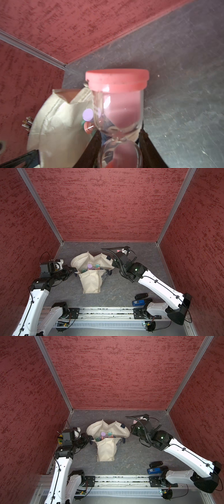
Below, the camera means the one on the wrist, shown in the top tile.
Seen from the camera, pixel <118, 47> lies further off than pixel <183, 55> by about 200mm.
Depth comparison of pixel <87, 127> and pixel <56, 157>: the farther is pixel <87, 127>.
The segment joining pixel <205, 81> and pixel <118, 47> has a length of 411mm.
